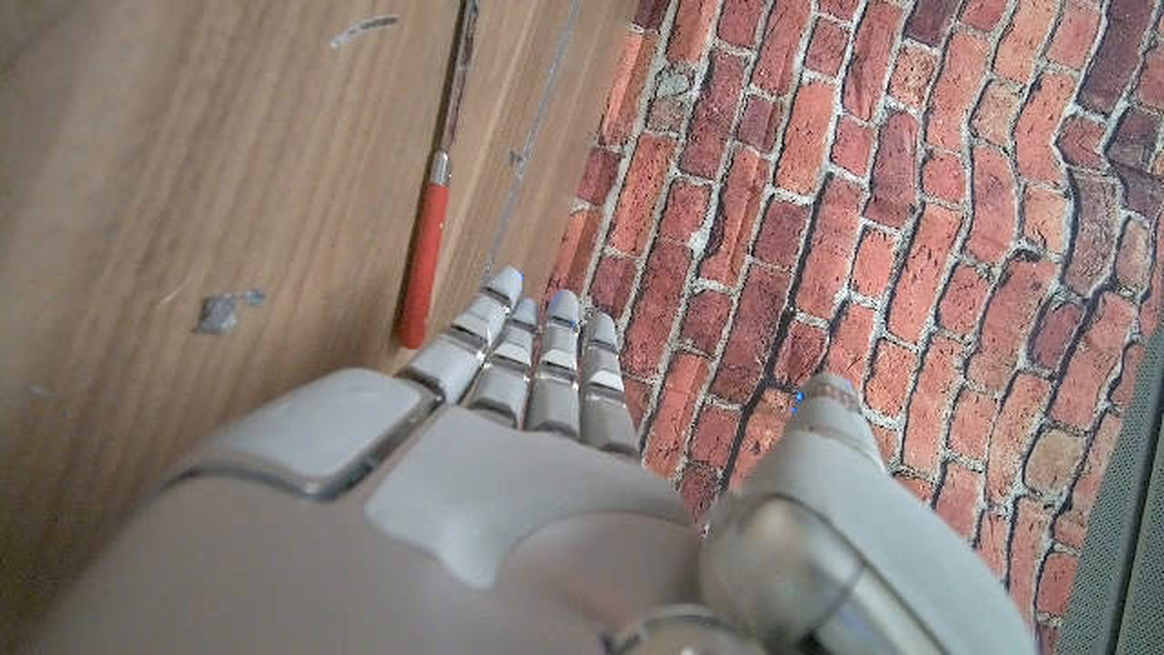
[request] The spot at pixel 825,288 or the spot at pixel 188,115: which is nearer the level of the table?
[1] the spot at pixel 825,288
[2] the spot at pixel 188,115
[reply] 2
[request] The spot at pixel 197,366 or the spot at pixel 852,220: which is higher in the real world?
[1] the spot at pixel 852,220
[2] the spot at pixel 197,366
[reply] 1
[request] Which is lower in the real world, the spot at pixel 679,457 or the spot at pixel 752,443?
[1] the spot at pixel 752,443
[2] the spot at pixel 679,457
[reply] 2
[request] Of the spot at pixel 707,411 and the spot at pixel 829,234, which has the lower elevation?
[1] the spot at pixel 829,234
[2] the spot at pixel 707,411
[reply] 2
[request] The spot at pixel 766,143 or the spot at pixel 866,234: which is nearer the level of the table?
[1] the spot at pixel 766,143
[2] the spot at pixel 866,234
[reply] 1
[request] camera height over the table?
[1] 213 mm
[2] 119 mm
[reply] 2
